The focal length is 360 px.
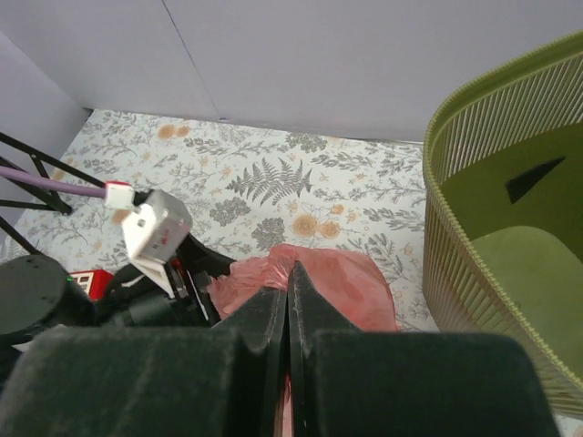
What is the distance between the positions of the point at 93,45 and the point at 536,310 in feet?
2.715

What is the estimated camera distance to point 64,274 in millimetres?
236

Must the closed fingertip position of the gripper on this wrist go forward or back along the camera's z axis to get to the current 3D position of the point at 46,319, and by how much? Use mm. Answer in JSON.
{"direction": "forward", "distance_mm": 70}

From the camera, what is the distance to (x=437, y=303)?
389mm

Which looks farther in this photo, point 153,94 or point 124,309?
point 153,94

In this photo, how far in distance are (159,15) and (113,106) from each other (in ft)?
1.128

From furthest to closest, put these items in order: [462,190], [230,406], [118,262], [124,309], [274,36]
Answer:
1. [118,262]
2. [274,36]
3. [462,190]
4. [124,309]
5. [230,406]

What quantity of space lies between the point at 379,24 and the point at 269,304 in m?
0.469

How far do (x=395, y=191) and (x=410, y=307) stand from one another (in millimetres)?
183

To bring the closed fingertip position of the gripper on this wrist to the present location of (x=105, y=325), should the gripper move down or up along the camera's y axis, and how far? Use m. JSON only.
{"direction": "down", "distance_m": 0.063}

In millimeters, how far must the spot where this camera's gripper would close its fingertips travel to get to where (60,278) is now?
174

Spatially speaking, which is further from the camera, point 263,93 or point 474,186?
point 263,93

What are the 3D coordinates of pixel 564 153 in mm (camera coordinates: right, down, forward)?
(274, -70, 356)

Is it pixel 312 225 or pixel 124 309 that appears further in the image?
pixel 312 225

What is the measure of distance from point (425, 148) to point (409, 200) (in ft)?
1.079

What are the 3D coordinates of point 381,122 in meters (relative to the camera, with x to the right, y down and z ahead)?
(0.150, -0.168, 0.600)

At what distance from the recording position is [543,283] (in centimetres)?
45.2

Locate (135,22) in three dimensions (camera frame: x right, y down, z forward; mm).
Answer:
(-254, -325, 574)

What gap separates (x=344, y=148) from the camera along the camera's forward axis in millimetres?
624

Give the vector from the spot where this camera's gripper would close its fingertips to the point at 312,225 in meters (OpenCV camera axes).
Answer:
(0.035, -0.015, 0.422)

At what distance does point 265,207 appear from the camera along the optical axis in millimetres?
607

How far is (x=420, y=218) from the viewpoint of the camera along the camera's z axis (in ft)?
1.755

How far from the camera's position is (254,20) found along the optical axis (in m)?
0.506

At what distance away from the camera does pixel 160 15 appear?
546 millimetres

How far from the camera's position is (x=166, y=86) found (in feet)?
2.275

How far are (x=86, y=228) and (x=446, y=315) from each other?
0.640 m

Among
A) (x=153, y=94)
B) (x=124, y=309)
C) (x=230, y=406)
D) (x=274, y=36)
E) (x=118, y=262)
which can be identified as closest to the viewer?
(x=230, y=406)
